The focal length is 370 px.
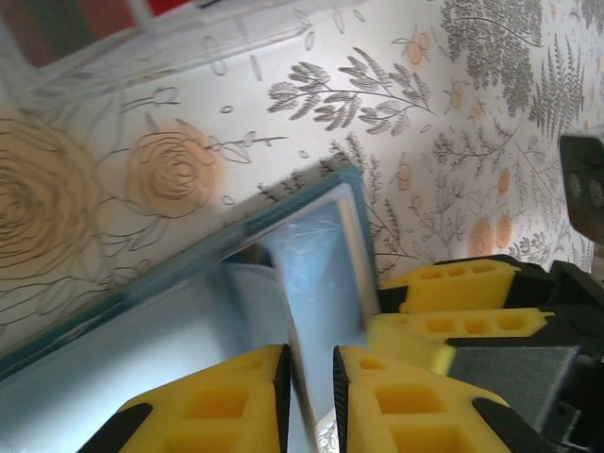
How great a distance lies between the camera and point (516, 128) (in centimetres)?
28.0

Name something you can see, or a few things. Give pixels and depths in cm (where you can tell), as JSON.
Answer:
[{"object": "card holder", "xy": [316, 249], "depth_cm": 14.4}, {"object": "clear plastic box", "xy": [170, 42]}]

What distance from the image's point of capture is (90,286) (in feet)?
0.328

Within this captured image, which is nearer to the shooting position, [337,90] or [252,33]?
[252,33]

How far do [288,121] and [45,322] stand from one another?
0.099m

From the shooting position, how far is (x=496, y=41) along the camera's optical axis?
9.59 inches

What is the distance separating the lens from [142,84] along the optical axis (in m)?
0.103

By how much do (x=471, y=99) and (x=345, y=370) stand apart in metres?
0.212

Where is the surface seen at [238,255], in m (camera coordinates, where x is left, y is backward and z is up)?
(0.023, -0.126, -0.010)

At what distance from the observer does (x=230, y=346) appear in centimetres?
12.9

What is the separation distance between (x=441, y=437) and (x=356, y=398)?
0.014 metres

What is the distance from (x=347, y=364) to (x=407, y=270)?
0.133 m

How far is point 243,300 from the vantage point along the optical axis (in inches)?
5.12

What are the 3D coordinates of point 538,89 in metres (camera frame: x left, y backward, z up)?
(-0.194, -0.302, 0.115)

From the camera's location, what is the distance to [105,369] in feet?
0.343

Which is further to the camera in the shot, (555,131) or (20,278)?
(555,131)

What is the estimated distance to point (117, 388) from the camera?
107 millimetres

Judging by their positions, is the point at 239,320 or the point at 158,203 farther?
the point at 239,320
